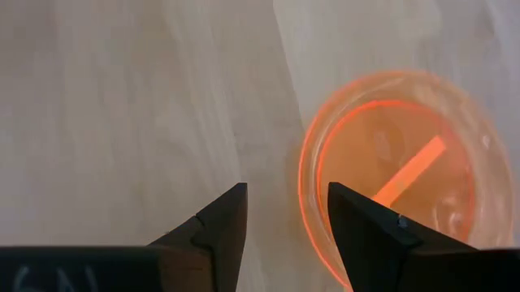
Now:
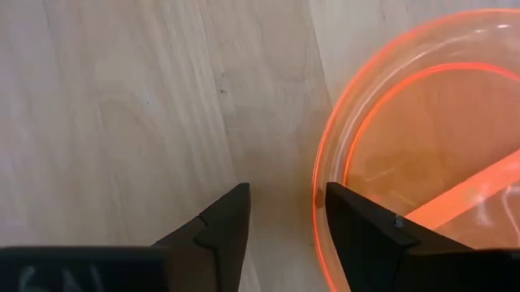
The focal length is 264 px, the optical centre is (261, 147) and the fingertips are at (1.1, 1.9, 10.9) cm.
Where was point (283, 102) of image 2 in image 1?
[273, 135]
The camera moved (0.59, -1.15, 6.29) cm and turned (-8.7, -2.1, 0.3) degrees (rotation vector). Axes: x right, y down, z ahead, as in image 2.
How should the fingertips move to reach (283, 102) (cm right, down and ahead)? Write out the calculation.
Match in image 1: (273, 135)
Lens distortion: small
Without the rotation = (273, 135) rotated by (8.7, 2.1, -0.3) degrees = (283, 94)
Disparity in y = 94 − 102 = -8 px, too small to triangulate
Depth ≈ 10.7 cm
Right of the camera = (x − centre x) × depth / focal length = (283 − 261) × 10.7 / 264 = 0.9 cm
Down from the camera = (y − centre y) × depth / focal length = (102 − 147) × 10.7 / 264 = -1.8 cm
From the fingertips = (right, down, depth) − fingertips = (0.9, -1.8, 10.7) − (1.1, 1.9, 10.9) = (-0.2, -3.7, -0.2) cm
Between the fingers? no
